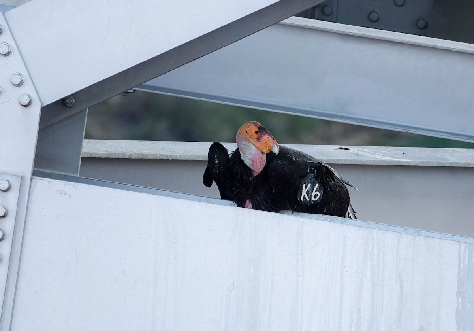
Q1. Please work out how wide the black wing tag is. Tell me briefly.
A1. Somewhere near 0.09 m.

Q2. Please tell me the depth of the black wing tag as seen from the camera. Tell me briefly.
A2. Its depth is about 2.54 m.

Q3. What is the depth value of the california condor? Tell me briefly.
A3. The camera is 2.55 m from the california condor.

